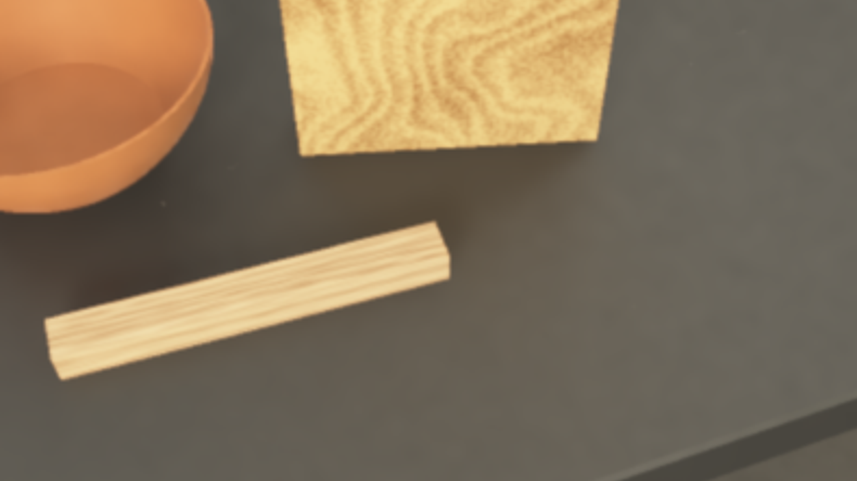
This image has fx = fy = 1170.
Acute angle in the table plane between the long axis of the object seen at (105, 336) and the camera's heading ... 72°
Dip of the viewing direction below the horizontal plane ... 50°
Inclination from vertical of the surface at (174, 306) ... 90°
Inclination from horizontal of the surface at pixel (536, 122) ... 90°
